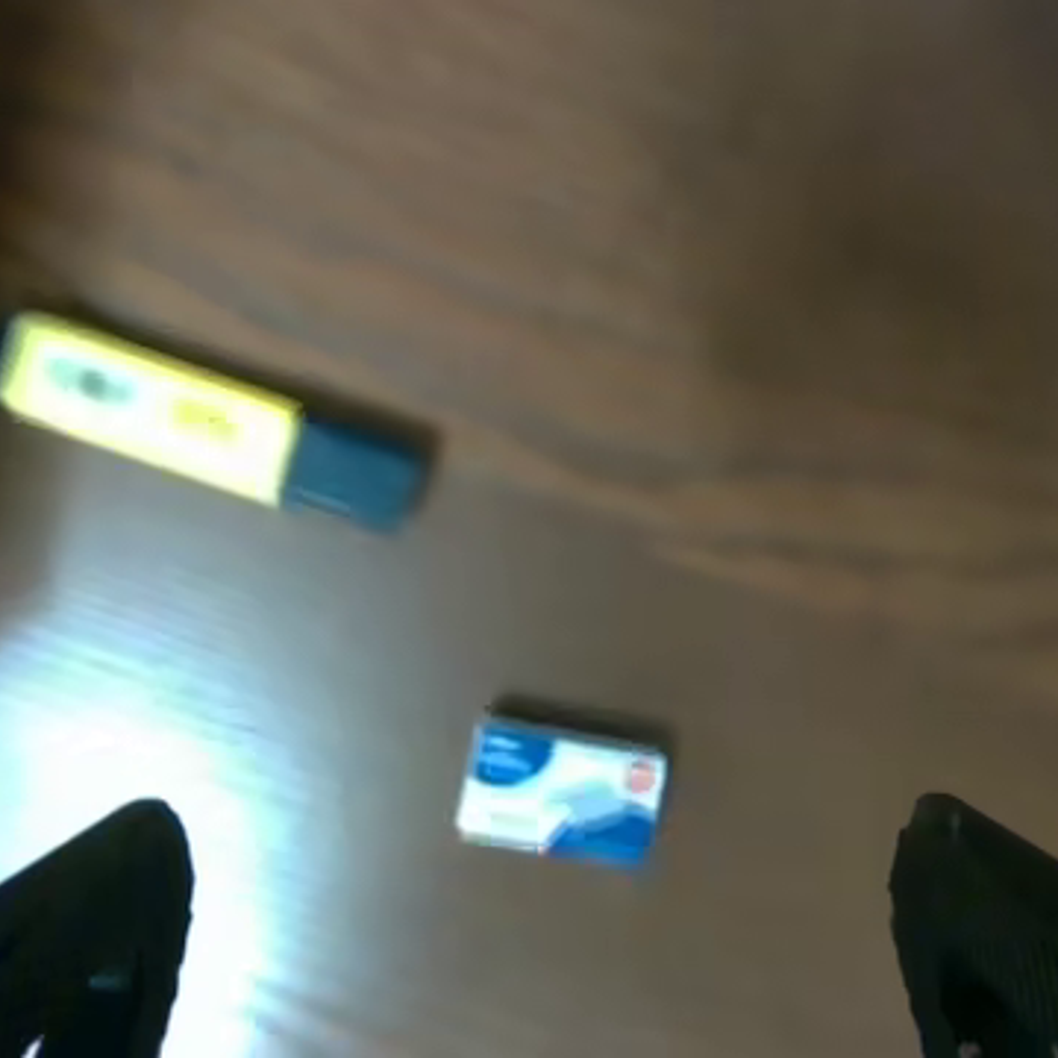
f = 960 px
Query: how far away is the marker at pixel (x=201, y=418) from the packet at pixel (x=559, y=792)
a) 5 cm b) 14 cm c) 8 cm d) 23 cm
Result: b)
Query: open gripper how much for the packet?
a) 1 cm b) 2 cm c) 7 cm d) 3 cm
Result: d)
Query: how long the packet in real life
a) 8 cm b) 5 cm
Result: b)
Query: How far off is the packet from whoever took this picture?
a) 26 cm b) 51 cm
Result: a)
